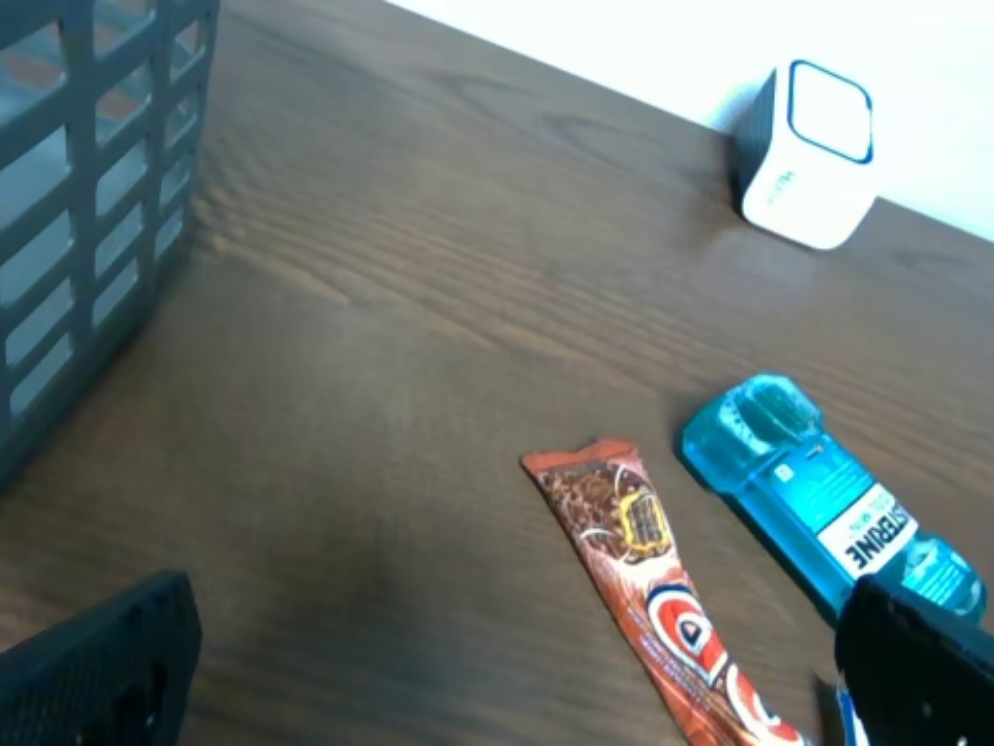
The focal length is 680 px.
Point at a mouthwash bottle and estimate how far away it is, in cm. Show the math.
Location: (837, 529)
Edges: (788, 565), (875, 481)
Size in pixels = √((875 - 788)² + (565 - 481)²) = 121 px
Physical size ≈ 5.4 cm
Depth = focal length · physical size / size in pixels = 680 · 5.4 / 121 = 30.3 cm
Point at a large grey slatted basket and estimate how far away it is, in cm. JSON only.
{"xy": [27, 100], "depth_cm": 12.8}
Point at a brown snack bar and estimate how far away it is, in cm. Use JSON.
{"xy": [595, 483], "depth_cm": 26.7}
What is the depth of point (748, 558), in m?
0.29
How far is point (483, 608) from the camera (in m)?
0.24
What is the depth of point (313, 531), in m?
0.23
